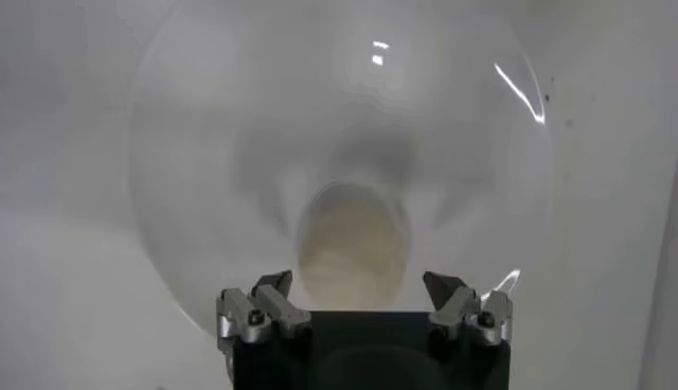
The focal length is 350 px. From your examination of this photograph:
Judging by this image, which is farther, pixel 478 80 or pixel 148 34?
pixel 478 80

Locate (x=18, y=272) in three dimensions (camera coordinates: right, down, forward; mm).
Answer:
(-219, 52, 233)

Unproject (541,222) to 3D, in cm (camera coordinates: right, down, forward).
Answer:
(17.0, 2.2, 29.5)

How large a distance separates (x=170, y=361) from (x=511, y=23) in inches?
15.08

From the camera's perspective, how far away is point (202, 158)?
0.809ft

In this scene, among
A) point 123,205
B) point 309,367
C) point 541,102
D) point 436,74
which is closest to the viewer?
point 309,367

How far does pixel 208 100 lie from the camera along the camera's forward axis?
9.61 inches

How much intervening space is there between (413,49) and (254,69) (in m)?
0.123

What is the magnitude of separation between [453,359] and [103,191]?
24.7 cm

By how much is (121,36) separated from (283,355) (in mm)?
247

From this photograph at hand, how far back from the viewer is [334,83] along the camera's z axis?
0.864 feet

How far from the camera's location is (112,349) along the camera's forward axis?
0.799 feet

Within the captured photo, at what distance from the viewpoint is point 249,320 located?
5.52 inches

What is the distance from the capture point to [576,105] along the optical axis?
30.9cm

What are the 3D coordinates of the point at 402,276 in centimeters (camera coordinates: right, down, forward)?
(4.8, 6.4, 27.9)

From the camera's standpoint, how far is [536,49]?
0.985ft

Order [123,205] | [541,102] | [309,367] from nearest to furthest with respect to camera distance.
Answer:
[309,367]
[123,205]
[541,102]

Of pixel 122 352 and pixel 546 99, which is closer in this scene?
pixel 122 352

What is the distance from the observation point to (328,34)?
25.9 centimetres

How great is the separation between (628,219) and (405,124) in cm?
23.7

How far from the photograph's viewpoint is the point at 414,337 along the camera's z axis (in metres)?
0.143

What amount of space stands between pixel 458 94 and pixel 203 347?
27.5 centimetres

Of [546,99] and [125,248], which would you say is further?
[546,99]
